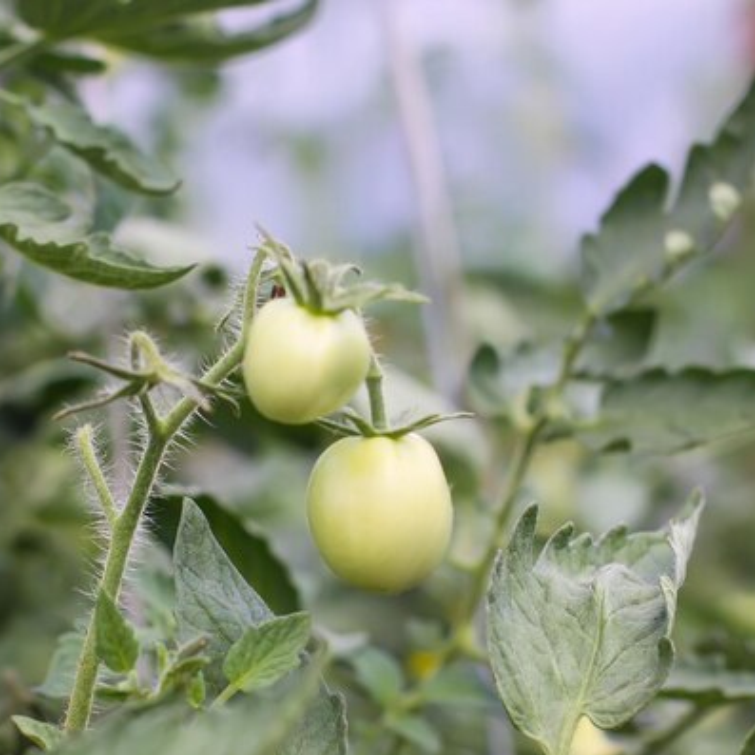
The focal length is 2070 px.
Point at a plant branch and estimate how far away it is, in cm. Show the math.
Pixel: (141, 499)
Edges: (61, 723), (259, 251)
Apparent size = sqrt((259 - 61)^2 + (723 - 251)^2) = 512 px
Physical size ≈ 12.9 cm
Distance from the camera = focal length * physical size / apparent size = 2070 * 12.9 / 512 = 52.2 cm
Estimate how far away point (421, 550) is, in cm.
56.8
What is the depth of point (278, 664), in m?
0.529
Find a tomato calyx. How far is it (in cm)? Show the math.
Pixel: (328, 282)
Edges: (259, 248), (426, 301)
Apparent size = sqrt((426 - 259)^2 + (301 - 248)^2) = 175 px
Physical size ≈ 4.4 cm
Distance from the camera = focal length * physical size / apparent size = 2070 * 4.4 / 175 = 52.0 cm
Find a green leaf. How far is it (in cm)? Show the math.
Pixel: (584, 624)
Edges: (516, 725), (695, 495)
Apparent size = sqrt((695 - 516)^2 + (725 - 495)^2) = 291 px
Physical size ≈ 7.9 cm
Distance from the camera = focal length * physical size / apparent size = 2070 * 7.9 / 291 = 56.2 cm
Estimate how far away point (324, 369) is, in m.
0.518
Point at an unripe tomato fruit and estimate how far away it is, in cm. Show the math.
Pixel: (381, 510)
Edges: (367, 440), (396, 592)
Apparent size = sqrt((396 - 367)^2 + (592 - 440)^2) = 155 px
Physical size ≈ 4.2 cm
Distance from the camera = focal length * physical size / apparent size = 2070 * 4.2 / 155 = 56.1 cm
